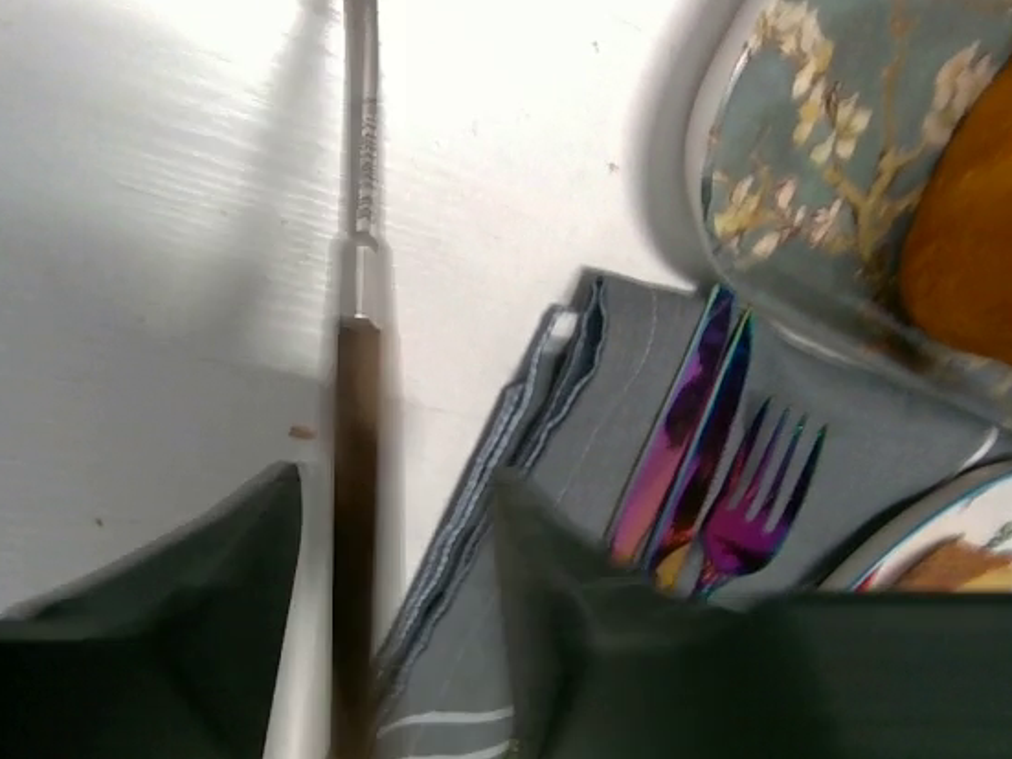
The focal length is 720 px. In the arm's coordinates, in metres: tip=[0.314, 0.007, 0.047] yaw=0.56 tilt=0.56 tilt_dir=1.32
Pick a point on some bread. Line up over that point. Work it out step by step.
Bread: at (959, 282)
Spot straight below the gripper: (339, 401)
Gap right in the picture ≈ 0.195 m
Gap up in the picture ≈ 0.010 m
Picture right, in the arm's axes = (cos(yaw), sin(yaw)) = (cos(0.56), sin(0.56)) = (0.847, 0.531)
Picture up, in the arm's axes = (-sin(yaw), cos(yaw)) = (-0.531, 0.847)
Move = gap right × picture right + gap up × picture up = 0.195 × (0.847, 0.531) + 0.010 × (-0.531, 0.847) = (0.160, 0.112) m
New position = tip + move = (0.314, 0.007) + (0.160, 0.112) = (0.474, 0.119) m
Distance to move = √(0.160² + 0.112²) = 0.195 m
Lined up before the move (within 0.02 m)? 0.195 ≥ 0.02, so no
